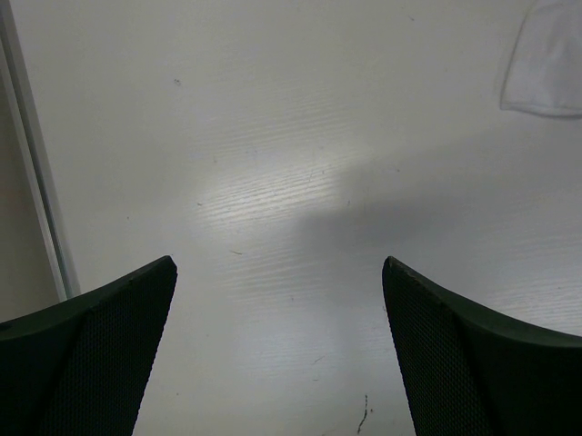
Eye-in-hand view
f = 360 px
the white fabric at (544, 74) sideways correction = Right 20.9 cm
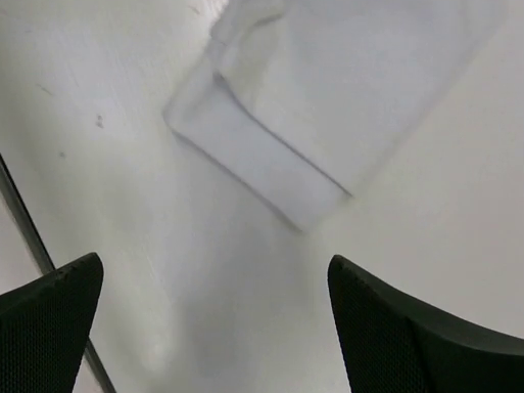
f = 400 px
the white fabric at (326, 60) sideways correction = Right 7.3 cm
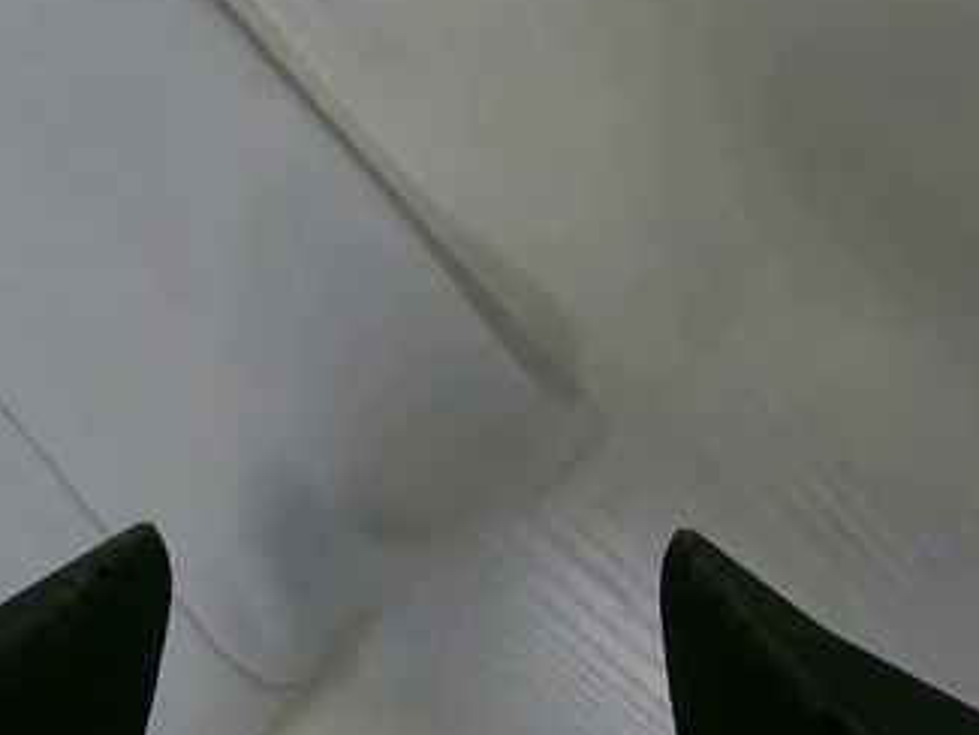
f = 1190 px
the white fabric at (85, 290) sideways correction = Left 5.2 cm
